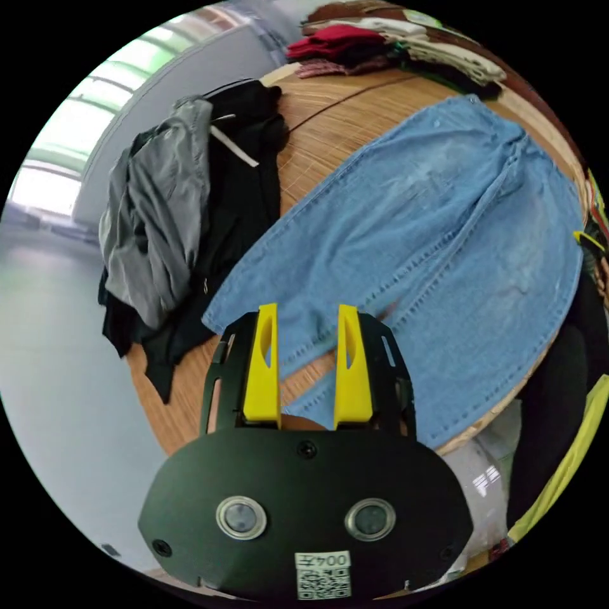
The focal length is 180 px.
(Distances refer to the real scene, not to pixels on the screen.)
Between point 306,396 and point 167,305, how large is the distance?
1.028 feet

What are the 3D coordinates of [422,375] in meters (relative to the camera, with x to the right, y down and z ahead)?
(0.162, 0.092, 0.214)

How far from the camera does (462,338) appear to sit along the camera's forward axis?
0.640 ft

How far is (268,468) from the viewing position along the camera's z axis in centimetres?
4.0

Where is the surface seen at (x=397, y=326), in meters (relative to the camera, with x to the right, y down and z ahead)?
(0.123, 0.021, 0.229)

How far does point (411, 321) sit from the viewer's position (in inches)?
8.76

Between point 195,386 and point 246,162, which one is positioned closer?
point 246,162

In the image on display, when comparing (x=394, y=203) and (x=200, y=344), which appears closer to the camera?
(x=394, y=203)

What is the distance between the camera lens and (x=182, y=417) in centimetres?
39.9

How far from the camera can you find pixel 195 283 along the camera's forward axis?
1.048 ft

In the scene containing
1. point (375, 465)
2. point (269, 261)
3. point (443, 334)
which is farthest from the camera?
point (269, 261)

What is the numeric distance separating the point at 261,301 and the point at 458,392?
0.338 m

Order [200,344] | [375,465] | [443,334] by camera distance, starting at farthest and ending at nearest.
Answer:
1. [200,344]
2. [443,334]
3. [375,465]

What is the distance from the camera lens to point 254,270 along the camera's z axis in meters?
0.279

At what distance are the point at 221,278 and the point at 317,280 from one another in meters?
0.177

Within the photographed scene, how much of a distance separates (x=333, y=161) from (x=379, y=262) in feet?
0.768

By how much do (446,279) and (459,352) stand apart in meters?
0.105

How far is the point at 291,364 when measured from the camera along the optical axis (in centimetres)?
28.0

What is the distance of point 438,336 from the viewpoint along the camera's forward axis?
210 mm

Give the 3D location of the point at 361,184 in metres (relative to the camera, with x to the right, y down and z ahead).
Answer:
(0.090, -0.211, 0.250)

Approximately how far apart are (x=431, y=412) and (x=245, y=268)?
0.367 m

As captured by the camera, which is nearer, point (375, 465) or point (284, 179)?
point (375, 465)

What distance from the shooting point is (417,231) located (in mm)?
215
